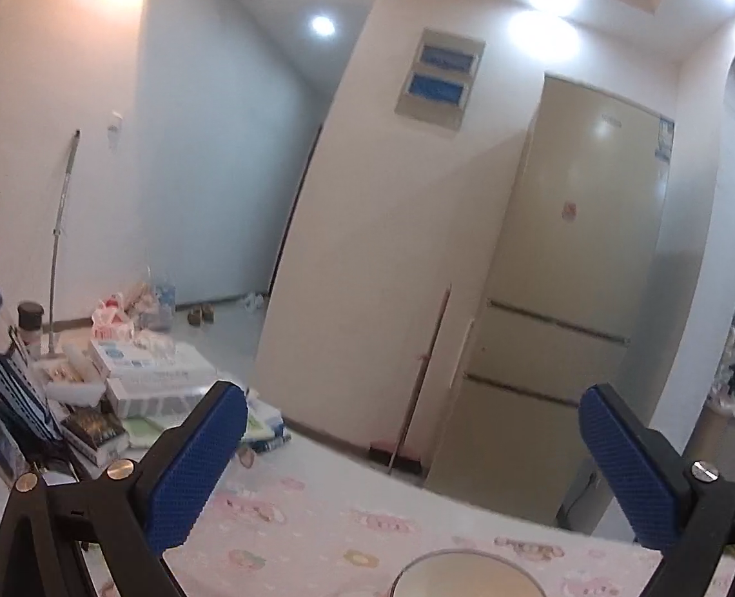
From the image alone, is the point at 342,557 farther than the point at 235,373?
No

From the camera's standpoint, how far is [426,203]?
5.580ft

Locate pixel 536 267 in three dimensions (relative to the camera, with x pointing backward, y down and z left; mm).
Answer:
(-1153, -93, -526)

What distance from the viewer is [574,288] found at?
3.703 feet

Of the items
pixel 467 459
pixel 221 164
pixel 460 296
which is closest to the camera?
pixel 467 459

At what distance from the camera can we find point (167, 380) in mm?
425

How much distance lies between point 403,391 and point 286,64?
3.06 m

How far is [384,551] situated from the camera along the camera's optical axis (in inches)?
14.19

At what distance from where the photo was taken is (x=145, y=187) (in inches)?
88.70

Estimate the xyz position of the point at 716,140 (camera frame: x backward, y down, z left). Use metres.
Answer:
(-1.026, -0.614, -1.388)

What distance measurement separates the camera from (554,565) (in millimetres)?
363

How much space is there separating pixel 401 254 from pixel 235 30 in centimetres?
223.2

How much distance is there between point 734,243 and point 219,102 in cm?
326.3

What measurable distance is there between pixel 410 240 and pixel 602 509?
4.743 ft

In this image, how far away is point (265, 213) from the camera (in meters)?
3.79

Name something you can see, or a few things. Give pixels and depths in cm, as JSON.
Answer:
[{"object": "counter", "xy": [294, 543], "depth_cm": 33.9}]

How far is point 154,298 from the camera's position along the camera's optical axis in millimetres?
2519

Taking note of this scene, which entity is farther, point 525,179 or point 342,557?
point 525,179
